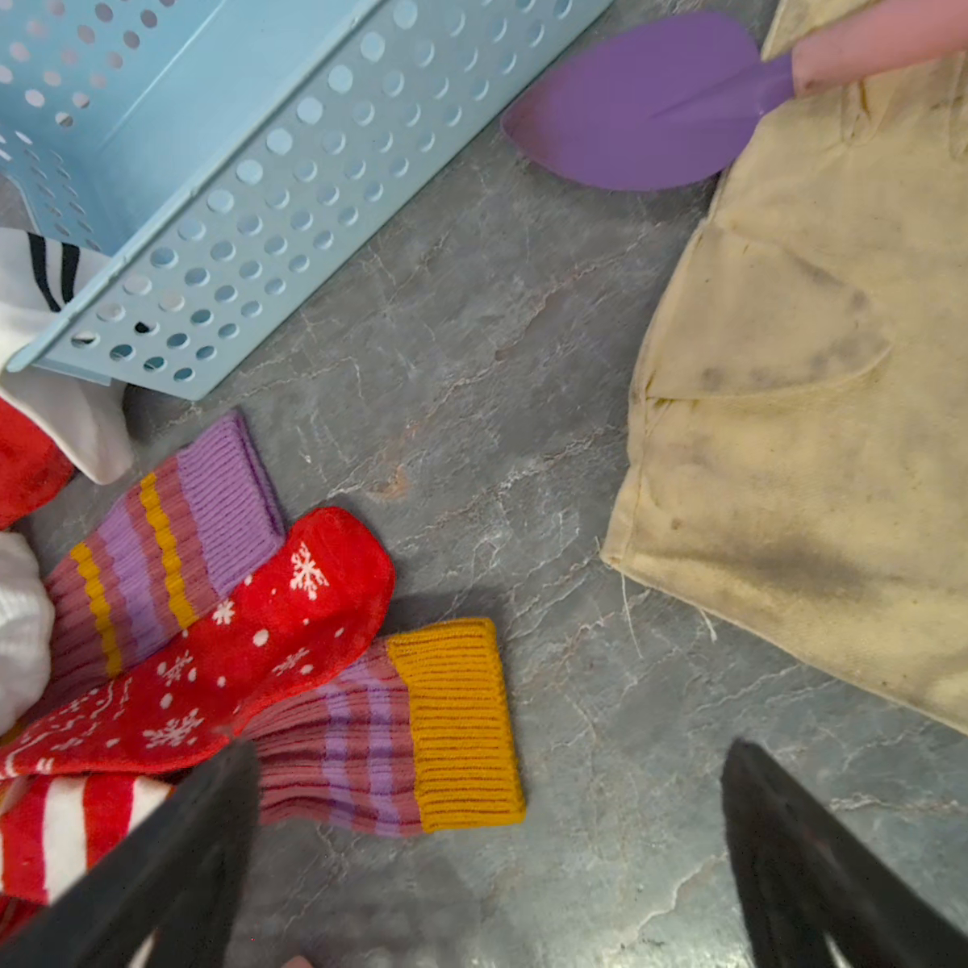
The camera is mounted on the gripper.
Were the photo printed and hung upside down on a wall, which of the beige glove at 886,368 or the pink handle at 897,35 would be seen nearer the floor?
The pink handle
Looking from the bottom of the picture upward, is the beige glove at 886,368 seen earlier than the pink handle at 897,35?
Yes
